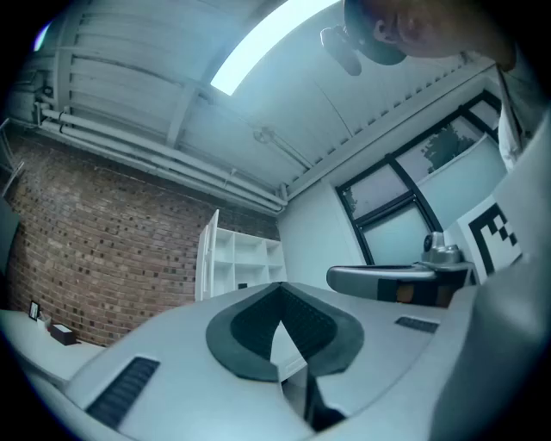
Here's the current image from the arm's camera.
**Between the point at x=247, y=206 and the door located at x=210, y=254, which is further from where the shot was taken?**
point at x=247, y=206

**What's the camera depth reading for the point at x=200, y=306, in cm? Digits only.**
6

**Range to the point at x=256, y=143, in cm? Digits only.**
150

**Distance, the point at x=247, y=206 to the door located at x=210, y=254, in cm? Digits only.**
129

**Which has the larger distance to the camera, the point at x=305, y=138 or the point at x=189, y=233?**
point at x=305, y=138

